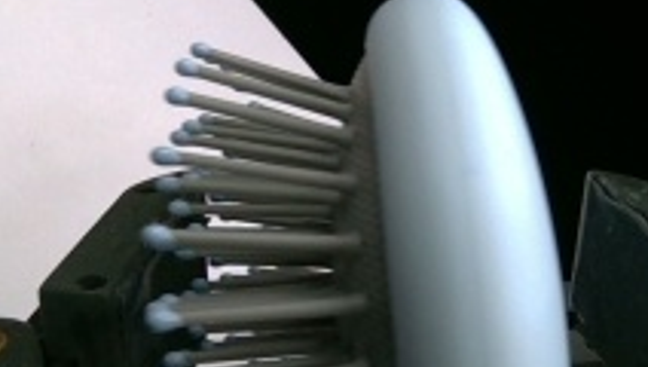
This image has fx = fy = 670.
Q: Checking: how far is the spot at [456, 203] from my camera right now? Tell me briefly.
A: Close to 6.9 cm.
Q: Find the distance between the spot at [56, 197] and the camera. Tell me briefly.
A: Maybe 32.3 cm.
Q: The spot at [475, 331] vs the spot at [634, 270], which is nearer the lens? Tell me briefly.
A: The spot at [475, 331] is closer to the camera.
